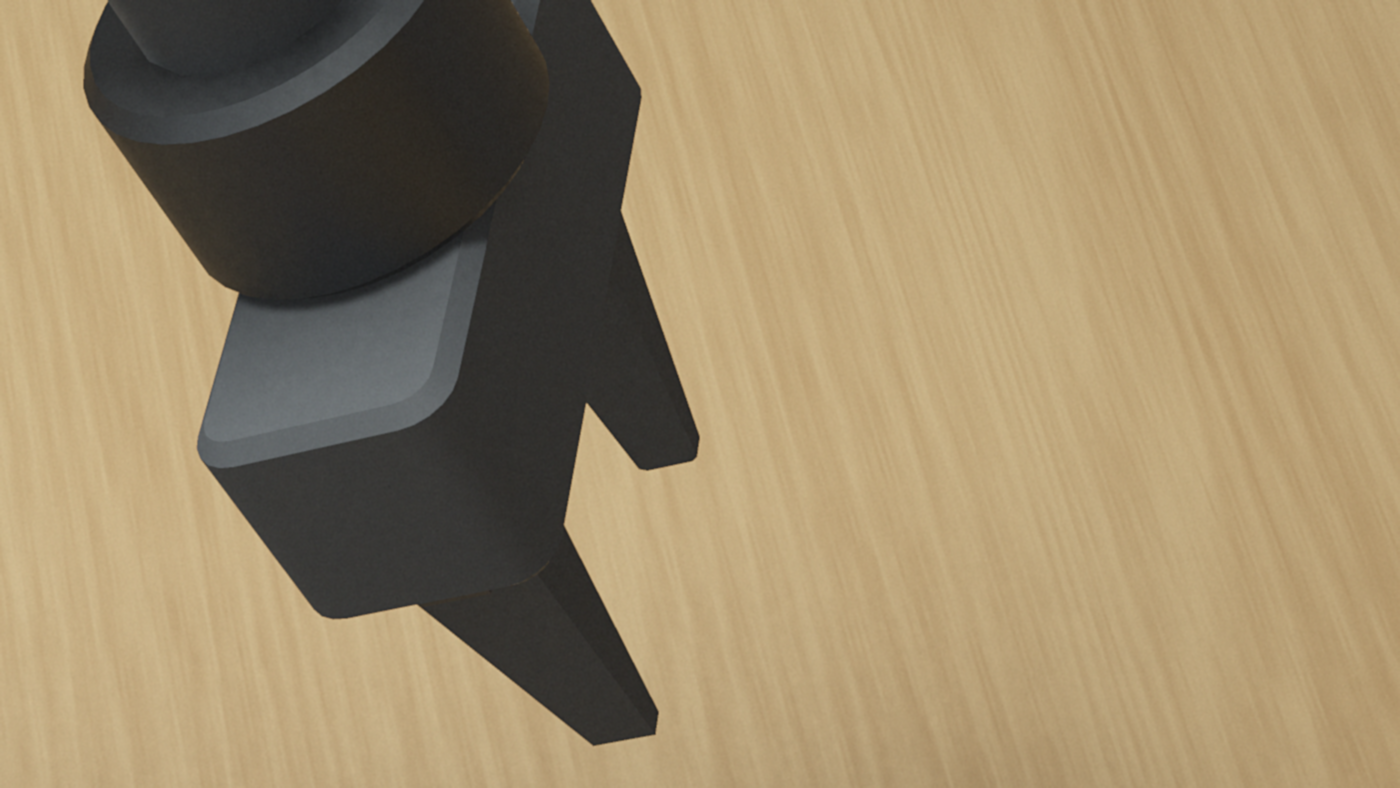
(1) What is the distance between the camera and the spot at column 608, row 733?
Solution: about 24.4 inches
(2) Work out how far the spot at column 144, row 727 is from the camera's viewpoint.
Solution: about 35.4 inches
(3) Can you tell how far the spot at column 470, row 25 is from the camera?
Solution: about 21.3 inches
